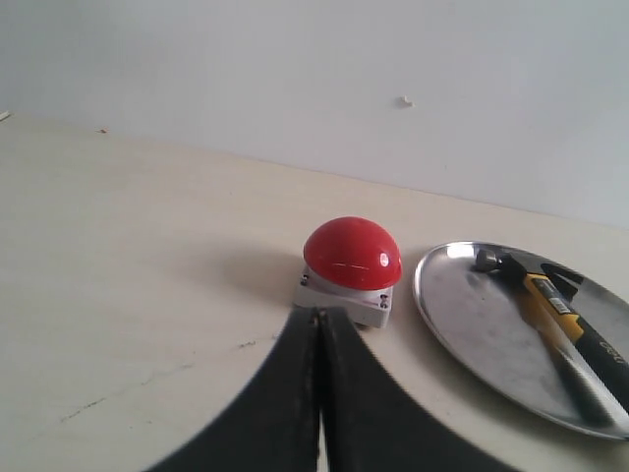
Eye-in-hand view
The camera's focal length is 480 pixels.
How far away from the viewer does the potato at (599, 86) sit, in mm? No potato in view, so I can't say.
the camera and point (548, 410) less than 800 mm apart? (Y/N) Y
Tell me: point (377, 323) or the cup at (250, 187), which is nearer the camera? No cup in view, so I can't say.
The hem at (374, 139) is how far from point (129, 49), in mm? I don't see any hem in this image.
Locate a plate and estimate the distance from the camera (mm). (473, 324), 445 mm
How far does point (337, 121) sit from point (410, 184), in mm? 145 mm
